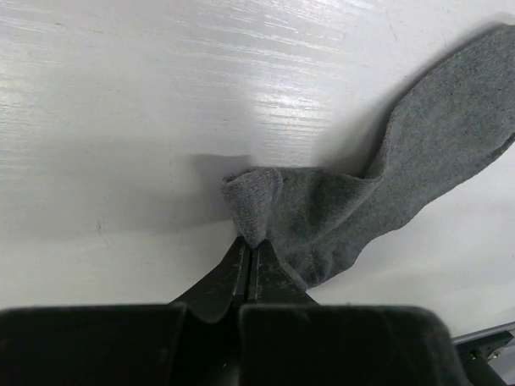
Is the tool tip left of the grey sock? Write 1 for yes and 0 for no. 1
